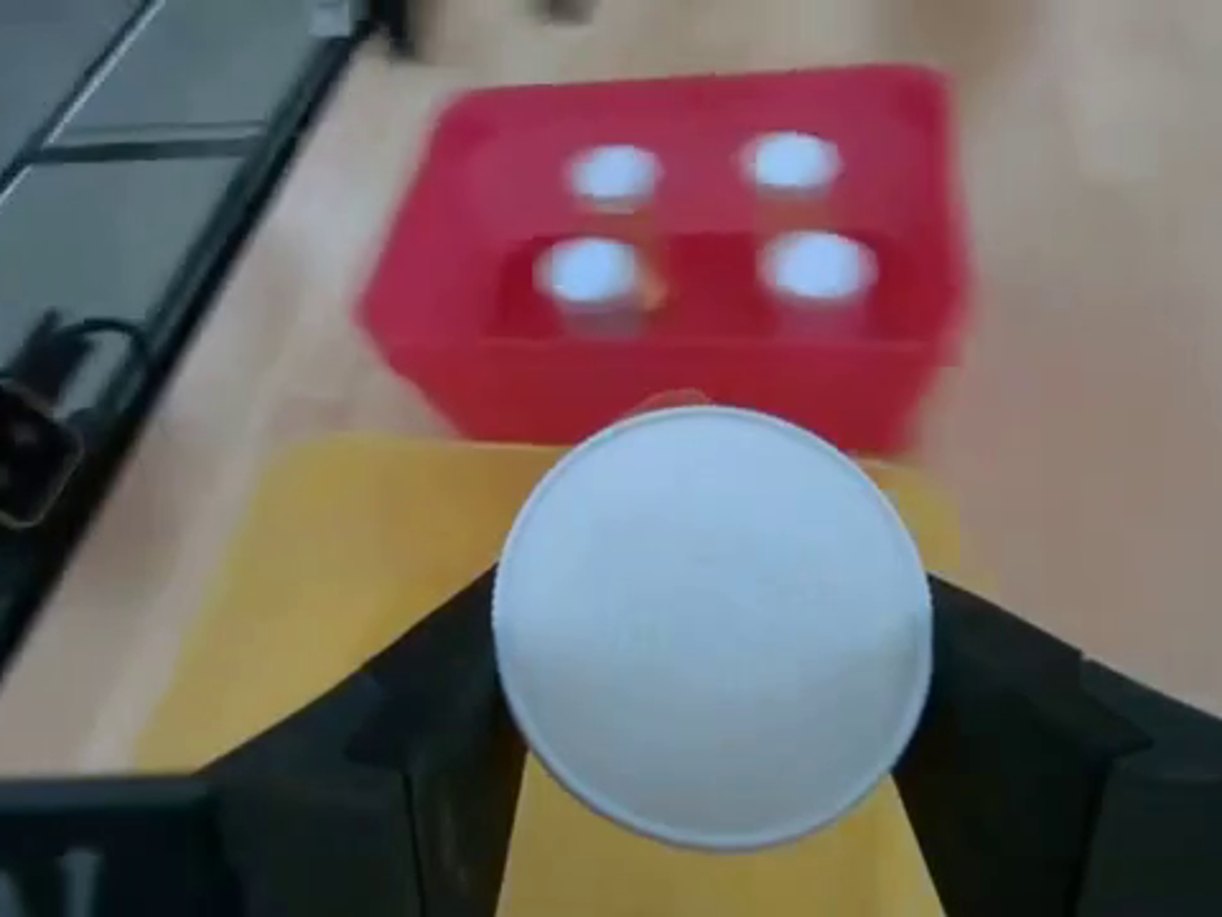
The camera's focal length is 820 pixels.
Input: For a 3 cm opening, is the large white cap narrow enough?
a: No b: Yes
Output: a
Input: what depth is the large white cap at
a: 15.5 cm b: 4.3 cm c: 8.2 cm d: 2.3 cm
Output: c
